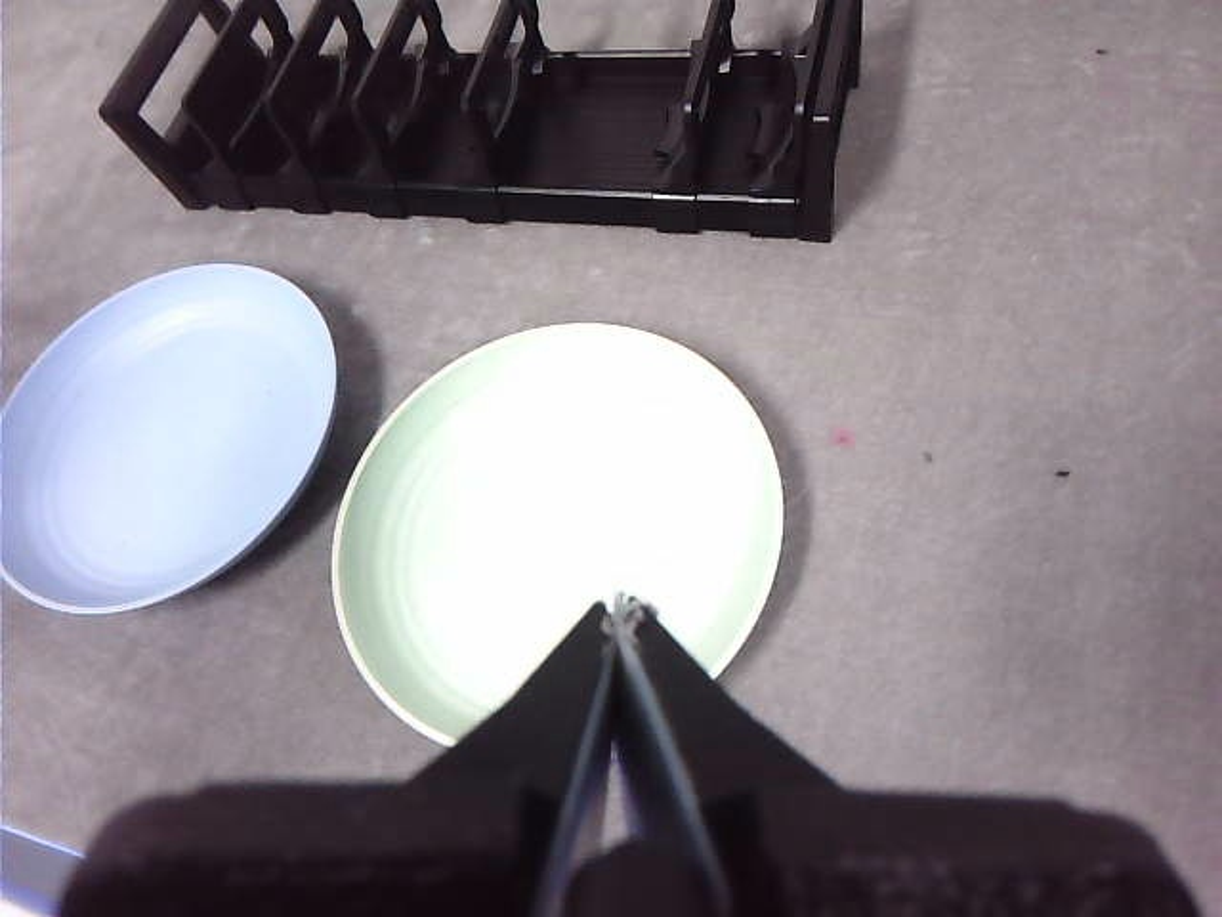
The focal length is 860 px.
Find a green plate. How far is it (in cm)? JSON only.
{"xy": [556, 505], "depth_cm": 40.2}
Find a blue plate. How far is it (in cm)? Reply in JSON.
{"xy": [163, 430], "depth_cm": 46.5}
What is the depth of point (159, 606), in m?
0.421
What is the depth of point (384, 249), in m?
0.497
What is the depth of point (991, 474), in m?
0.367
